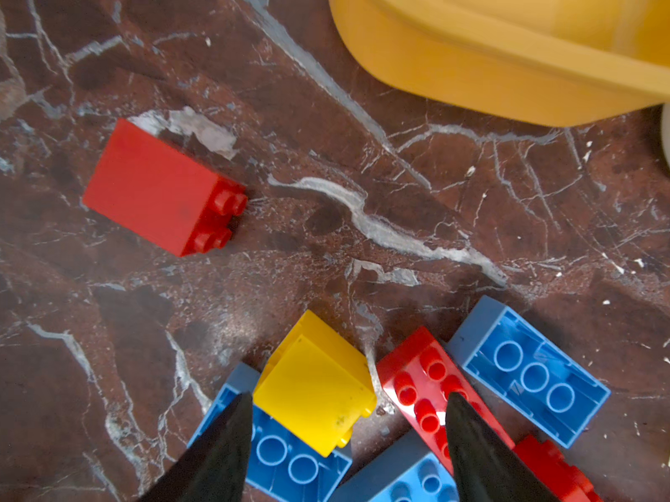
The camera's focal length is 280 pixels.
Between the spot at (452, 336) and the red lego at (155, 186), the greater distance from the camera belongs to the spot at (452, 336).
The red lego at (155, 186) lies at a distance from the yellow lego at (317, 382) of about 9.0 centimetres.
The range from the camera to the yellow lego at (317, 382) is 11.2 centimetres.
